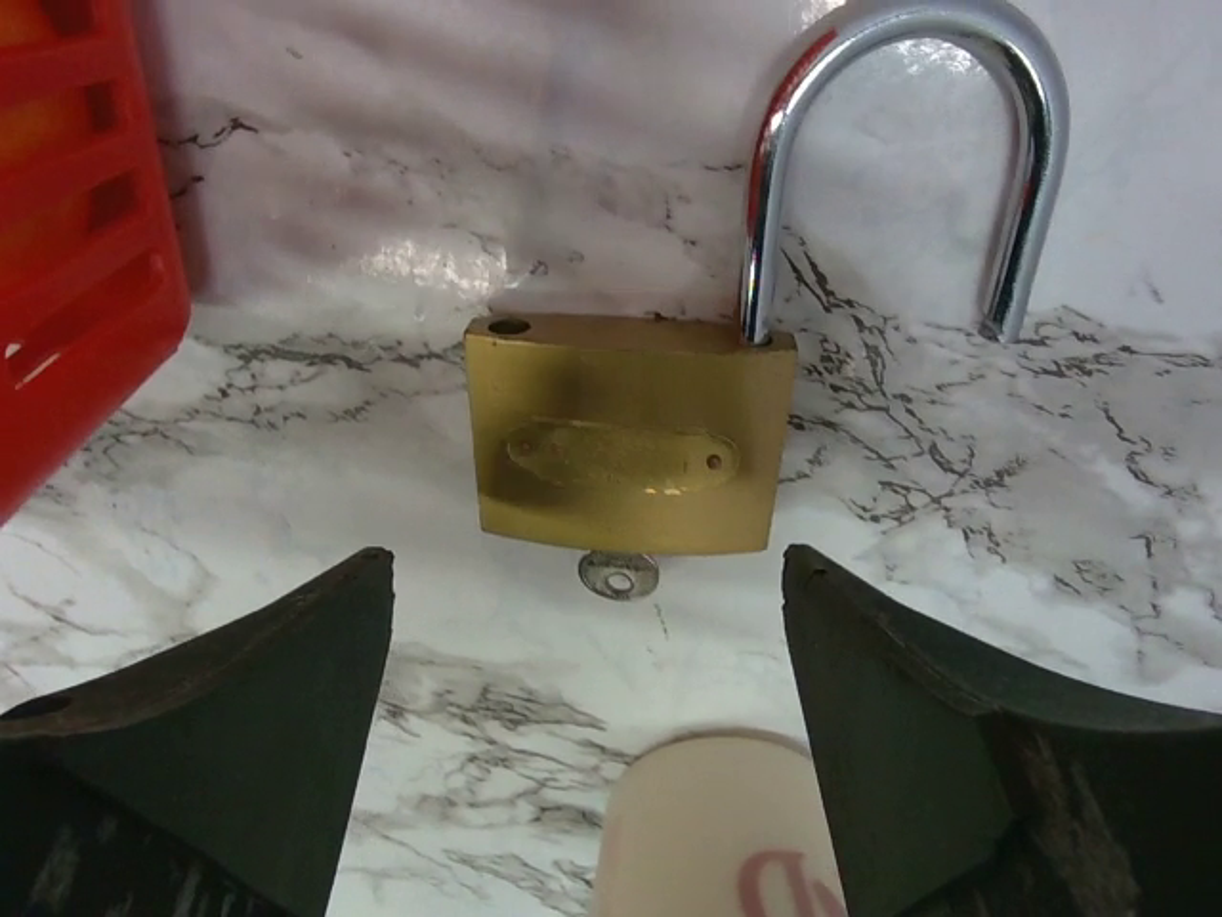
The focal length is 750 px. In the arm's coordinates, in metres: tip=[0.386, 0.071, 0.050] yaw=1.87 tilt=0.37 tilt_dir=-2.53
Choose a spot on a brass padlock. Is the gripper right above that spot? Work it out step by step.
Brass padlock: pixel (631, 434)
Going straight down, the gripper lands at: (599, 505)
Offset right in the picture ≈ 0.007 m
Offset up in the picture ≈ 0.018 m
Picture right, in the arm's axes = (cos(yaw), sin(yaw)) = (cos(1.87), sin(1.87)) = (-0.295, 0.956)
Picture up, in the arm's axes = (-sin(yaw), cos(yaw)) = (-0.956, -0.295)
Move = offset right * picture right + offset up * picture up = 0.007 * (-0.295, 0.956) + 0.018 * (-0.956, -0.295) = (-0.019, 0.001) m
New position = tip + move = (0.386, 0.071) + (-0.019, 0.001) = (0.367, 0.072) m
Distance to move = sqrt((-0.019)^2 + 0.001^2) = 0.019 m
Lined up (within 0.02 m)? 0.019 < 0.02, so yes
